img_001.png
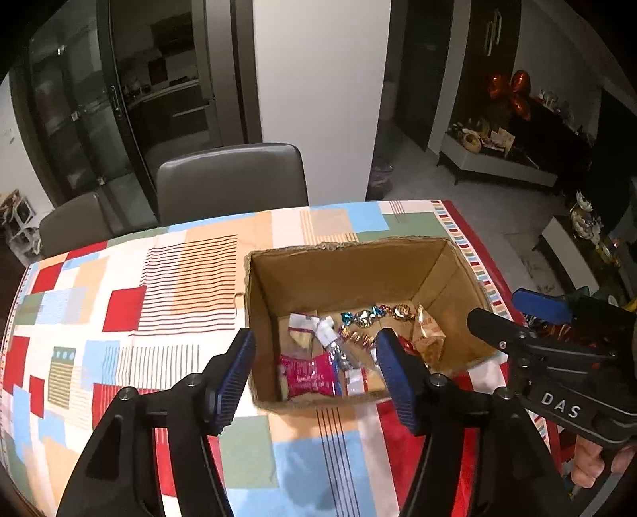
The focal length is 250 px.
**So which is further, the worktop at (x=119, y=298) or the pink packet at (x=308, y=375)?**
the worktop

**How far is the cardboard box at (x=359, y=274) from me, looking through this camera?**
Depth: 0.29m.

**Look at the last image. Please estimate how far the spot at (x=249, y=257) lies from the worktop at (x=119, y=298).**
I'd say 0.36m.

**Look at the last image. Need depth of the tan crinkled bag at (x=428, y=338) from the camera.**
Looks like 0.27m.

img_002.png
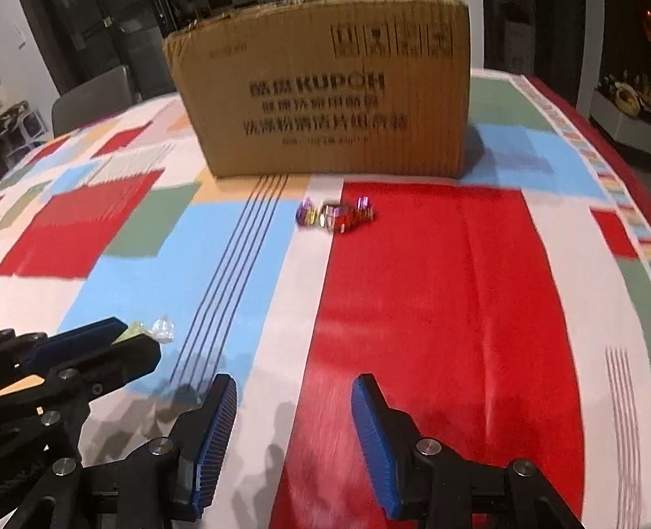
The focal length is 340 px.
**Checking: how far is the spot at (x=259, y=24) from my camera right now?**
It's roughly 0.19m from the lens.

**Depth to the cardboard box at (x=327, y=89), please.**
Depth: 0.23m.

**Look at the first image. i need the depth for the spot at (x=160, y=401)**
That's 0.07m.

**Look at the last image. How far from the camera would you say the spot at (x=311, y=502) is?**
The spot at (x=311, y=502) sits about 0.13m away.

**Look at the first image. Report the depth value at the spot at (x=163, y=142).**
Roughly 2.45m.

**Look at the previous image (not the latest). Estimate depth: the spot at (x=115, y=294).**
Somewhere near 0.37m.

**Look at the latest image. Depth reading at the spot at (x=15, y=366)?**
Maybe 0.10m.

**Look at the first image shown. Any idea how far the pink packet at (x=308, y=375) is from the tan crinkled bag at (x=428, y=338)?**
About 0.16m, straight-line.

